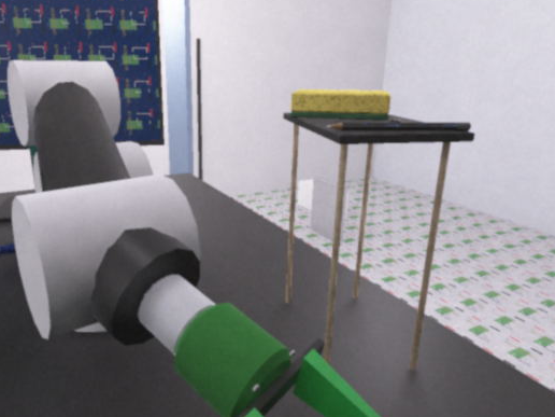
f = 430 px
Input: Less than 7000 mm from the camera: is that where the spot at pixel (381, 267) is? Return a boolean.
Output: true
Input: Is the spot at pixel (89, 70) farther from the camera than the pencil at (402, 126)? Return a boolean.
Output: true
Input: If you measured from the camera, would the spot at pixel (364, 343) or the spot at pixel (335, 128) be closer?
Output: the spot at pixel (335, 128)
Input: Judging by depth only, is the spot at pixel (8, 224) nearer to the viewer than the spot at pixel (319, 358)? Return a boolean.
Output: false
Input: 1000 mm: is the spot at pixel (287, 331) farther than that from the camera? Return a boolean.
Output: false
